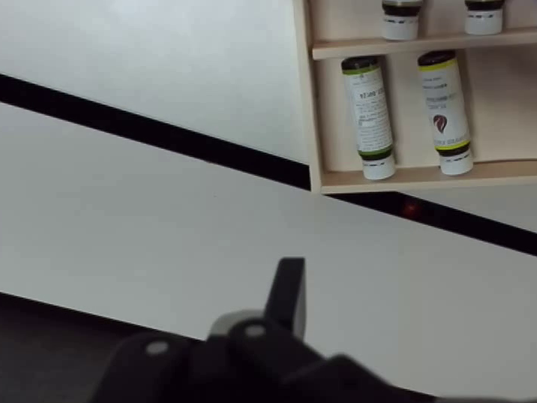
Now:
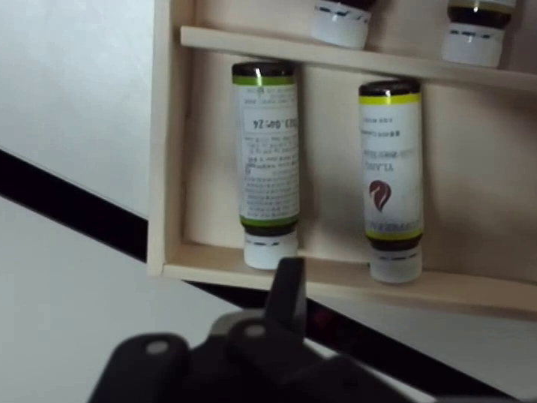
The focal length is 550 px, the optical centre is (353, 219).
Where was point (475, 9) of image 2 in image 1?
[482, 0]
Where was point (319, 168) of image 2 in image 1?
[401, 113]
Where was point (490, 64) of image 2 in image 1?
[496, 32]
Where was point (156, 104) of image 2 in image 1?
[306, 97]
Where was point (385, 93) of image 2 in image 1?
[433, 62]
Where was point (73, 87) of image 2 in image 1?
[250, 93]
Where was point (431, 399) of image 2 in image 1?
[494, 246]
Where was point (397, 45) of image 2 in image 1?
[437, 30]
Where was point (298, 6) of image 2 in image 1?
[374, 19]
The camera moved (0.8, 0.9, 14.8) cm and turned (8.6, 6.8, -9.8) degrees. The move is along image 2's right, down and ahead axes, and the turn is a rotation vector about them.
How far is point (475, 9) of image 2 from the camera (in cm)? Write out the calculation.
Same point in image 1: (482, 0)
Lens distortion: small
Corrected for the turn = (482, 0) rotated by (-8.6, -6.8, 9.8) degrees = (437, 112)
Shift in y = 112 - 9 = 103 px
Pixels from centre = 112 - 219 = -107 px
Depth = (focal length × move down - pixels from centre × move ahead) / shift = (550 × 0.9 - (-107) × 14.8) / 103 = (495 - (-1583.6)) / 103 = 2078.6 / 103 = 20.2 cm
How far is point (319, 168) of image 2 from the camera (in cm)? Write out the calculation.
Same point in image 1: (401, 113)
Lens distortion: small
Corrected for the turn = (401, 113) rotated by (-8.6, -6.8, 9.8) degrees = (346, 201)
Shift in y = 201 - 168 = 33 px
Pixels from centre = 201 - 219 = -18 px
Depth = (focal length × move down - pixels from centre × move ahead) / shift = (550 × 0.9 - (-18) × 14.8) / 33 = (495 - (-266.4)) / 33 = 761.4 / 33 = 23.1 cm
